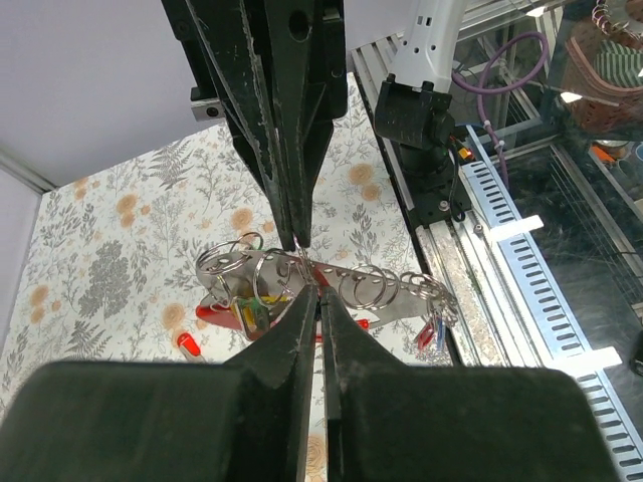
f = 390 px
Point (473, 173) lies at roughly 54.4cm from the camera.
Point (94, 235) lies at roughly 72.2cm from the camera.
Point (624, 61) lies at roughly 55.0cm from the camera.
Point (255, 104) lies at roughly 14.3cm from the camera.
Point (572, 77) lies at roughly 56.7cm from the camera.
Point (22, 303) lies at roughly 69.6cm from the camera.
